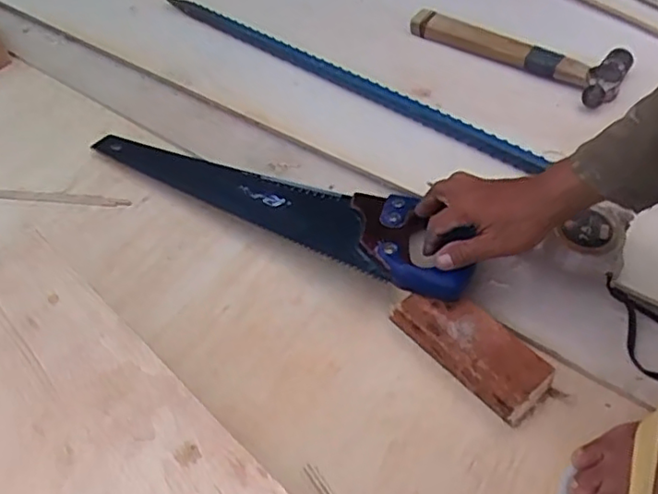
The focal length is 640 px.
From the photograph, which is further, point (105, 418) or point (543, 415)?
point (543, 415)

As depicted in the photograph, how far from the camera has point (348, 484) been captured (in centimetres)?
56.7

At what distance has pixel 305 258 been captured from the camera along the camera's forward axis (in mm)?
727

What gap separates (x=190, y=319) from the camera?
688mm

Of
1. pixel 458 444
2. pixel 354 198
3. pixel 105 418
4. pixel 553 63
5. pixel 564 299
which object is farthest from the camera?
pixel 553 63

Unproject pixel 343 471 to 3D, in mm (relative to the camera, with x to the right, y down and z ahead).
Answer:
(13, 197, 574)

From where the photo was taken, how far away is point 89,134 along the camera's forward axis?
0.852m

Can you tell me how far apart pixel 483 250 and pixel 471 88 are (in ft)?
1.126

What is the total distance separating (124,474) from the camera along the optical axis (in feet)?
1.480

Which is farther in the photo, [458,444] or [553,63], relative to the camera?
[553,63]

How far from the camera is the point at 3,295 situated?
0.539 metres

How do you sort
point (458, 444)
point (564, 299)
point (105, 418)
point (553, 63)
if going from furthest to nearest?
point (553, 63)
point (564, 299)
point (458, 444)
point (105, 418)

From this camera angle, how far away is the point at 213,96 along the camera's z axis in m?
0.863

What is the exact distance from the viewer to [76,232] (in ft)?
2.507

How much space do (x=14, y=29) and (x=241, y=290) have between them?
605 millimetres

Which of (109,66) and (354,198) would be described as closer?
(354,198)

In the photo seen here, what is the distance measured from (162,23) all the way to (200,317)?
0.536m

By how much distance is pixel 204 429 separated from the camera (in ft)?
1.541

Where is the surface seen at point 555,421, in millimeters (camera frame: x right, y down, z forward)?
(206, 159, 597)

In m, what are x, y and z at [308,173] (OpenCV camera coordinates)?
(-0.026, -0.093, 0.800)

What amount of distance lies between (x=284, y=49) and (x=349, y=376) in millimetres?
518

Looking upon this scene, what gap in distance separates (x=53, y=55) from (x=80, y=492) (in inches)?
28.13

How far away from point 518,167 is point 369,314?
0.262 m
